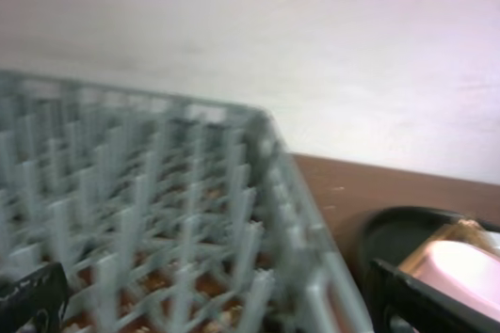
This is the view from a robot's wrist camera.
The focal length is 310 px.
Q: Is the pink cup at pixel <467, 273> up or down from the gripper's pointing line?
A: Down
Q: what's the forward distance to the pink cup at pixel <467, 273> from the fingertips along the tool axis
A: About 5.5 in
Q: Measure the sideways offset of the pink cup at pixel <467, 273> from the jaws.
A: Right: 9.1 in
